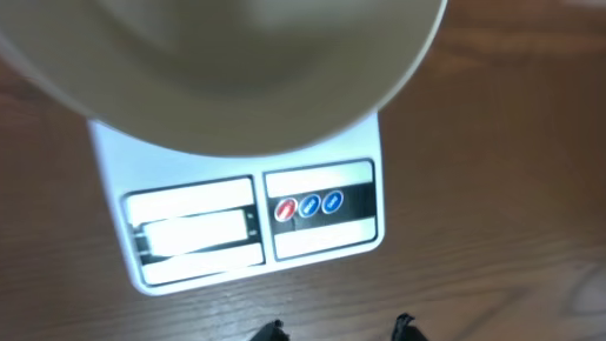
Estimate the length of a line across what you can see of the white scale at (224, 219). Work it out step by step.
Real span ≈ 15.2 cm
Edges: (109, 208), (382, 201)
Apparent span = √((382 − 109)² + (208 − 201)²) = 273 px
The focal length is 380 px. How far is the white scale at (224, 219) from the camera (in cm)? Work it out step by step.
Distance = focal length × real span ÷ apparent span = 380 × 15.2 ÷ 273 = 21.2 cm
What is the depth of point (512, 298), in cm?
31.1
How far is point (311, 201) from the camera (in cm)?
22.7
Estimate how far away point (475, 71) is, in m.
0.269
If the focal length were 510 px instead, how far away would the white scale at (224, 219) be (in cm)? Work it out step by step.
Distance = focal length × real span ÷ apparent span = 510 × 15.2 ÷ 273 = 28.4 cm
